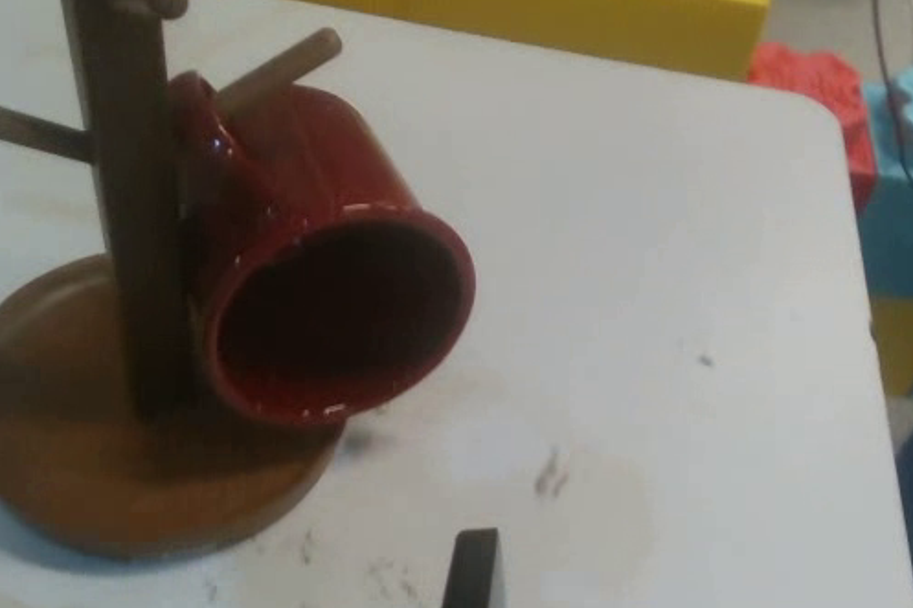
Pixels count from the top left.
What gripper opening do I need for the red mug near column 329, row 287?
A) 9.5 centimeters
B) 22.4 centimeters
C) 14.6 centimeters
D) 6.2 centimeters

A

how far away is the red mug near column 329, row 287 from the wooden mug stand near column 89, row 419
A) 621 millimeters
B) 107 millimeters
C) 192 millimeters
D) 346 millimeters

B

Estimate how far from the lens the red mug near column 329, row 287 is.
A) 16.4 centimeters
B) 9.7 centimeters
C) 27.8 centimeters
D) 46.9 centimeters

D

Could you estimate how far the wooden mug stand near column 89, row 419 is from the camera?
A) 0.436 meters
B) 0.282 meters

A

